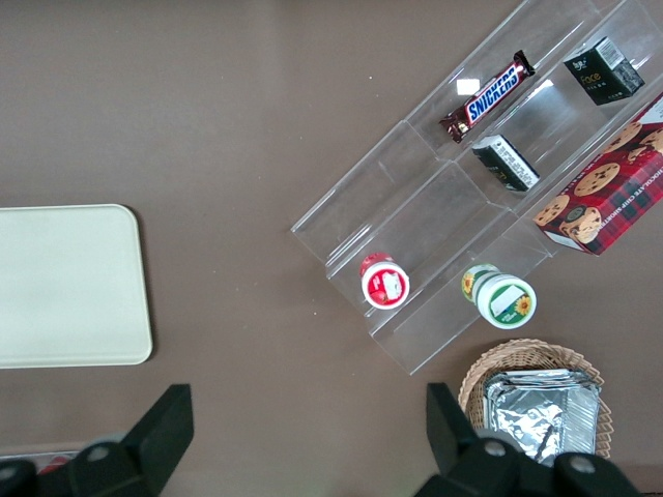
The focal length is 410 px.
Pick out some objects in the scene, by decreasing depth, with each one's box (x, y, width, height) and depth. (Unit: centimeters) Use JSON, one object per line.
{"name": "round wicker basket", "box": [459, 339, 154, 120], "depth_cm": 62.5}
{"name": "clear plastic organizer", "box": [292, 0, 371, 373], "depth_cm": 59.9}
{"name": "chocolate bar", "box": [439, 51, 96, 92], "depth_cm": 50.4}
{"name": "red and white jar", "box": [359, 253, 51, 57], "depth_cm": 42.1}
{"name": "white sunflower container", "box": [462, 264, 75, 65], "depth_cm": 38.1}

